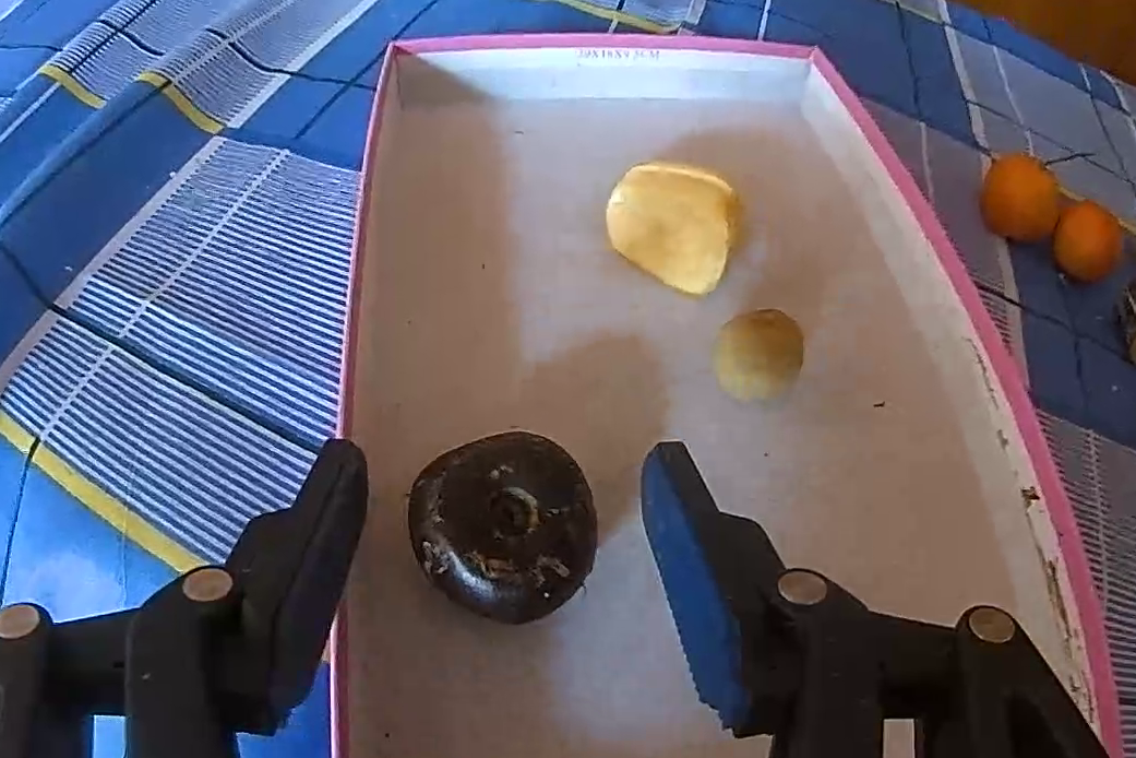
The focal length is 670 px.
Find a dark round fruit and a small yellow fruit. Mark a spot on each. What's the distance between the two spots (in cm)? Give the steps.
Dark round fruit: pixel (503, 516), depth: about 14.1 cm
Small yellow fruit: pixel (757, 353), depth: about 17.3 cm
Gap across the image: about 7.6 cm
Depth gap = 17.3 - 14.1 = 3.2 cm
Straight-line distance = sqrt(gap across the image^2 + depth gap^2) = sqrt(7.6^2 + 3.2^2) = 8.2 cm
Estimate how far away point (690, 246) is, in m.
0.20
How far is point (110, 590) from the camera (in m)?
0.15
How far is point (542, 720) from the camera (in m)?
0.13
